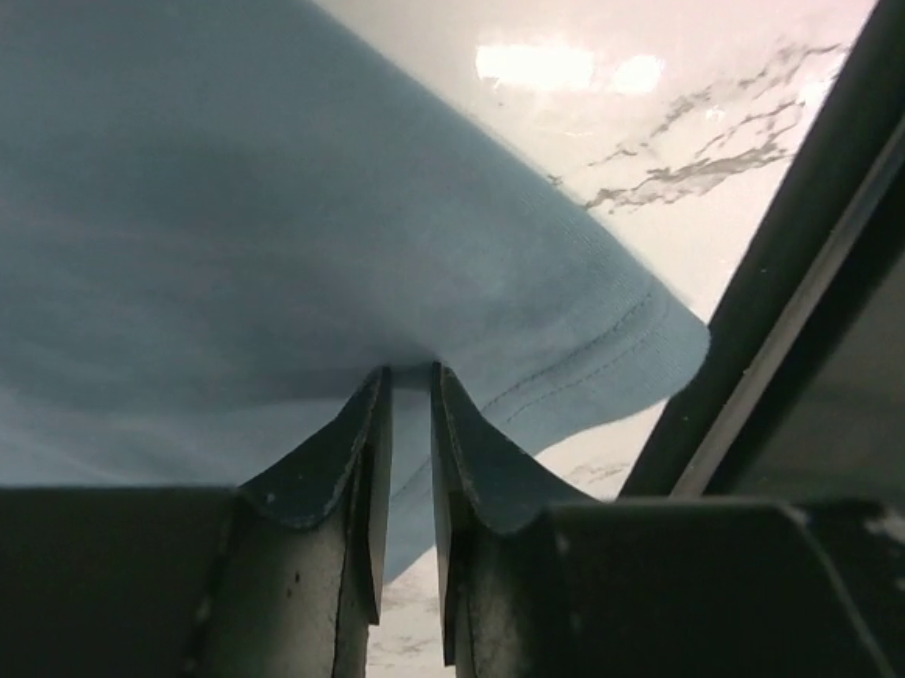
Prompt: How much more must the gripper move forward for its fingers to be level with the cloth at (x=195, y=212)? Tell me briefly.
Response: Close to 1.3 centimetres.

Prompt: Does the extended centerline of the gripper come within 3.9 centimetres of the cloth?
Response: No

